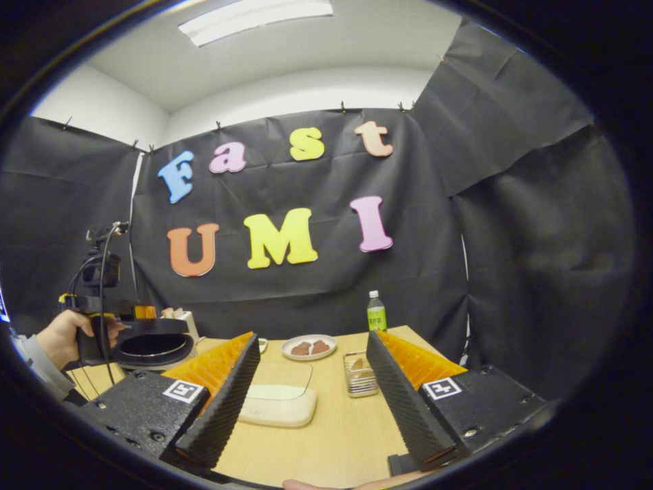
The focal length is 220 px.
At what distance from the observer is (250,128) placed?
1.077 metres

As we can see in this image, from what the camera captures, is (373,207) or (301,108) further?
(301,108)

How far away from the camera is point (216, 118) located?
1.455 metres

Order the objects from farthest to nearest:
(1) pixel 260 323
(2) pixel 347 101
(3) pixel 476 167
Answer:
(2) pixel 347 101
(1) pixel 260 323
(3) pixel 476 167

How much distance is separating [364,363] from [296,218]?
2.738 feet

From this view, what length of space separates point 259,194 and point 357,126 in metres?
0.742

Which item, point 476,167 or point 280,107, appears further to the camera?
point 280,107

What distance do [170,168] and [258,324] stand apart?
1166 mm

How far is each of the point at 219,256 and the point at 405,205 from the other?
3.242 feet

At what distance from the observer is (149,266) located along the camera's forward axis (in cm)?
90.2

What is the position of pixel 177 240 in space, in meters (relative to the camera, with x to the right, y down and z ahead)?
(-0.799, -0.032, 0.979)

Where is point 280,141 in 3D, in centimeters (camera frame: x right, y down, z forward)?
(-24.7, -67.1, 108.8)

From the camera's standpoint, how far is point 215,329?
92.4 cm

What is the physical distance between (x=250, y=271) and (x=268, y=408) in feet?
2.657

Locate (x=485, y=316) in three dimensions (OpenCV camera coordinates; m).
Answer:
(0.790, 0.381, 0.798)

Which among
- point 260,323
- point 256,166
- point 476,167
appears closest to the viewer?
point 476,167

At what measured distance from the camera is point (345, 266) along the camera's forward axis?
1023 millimetres

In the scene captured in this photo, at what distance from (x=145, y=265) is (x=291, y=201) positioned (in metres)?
0.925

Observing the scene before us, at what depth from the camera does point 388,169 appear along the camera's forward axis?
1.064 metres

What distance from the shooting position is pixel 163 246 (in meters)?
0.954

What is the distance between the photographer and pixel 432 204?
101.6 cm

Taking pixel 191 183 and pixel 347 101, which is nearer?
pixel 191 183

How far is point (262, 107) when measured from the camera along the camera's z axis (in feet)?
4.462
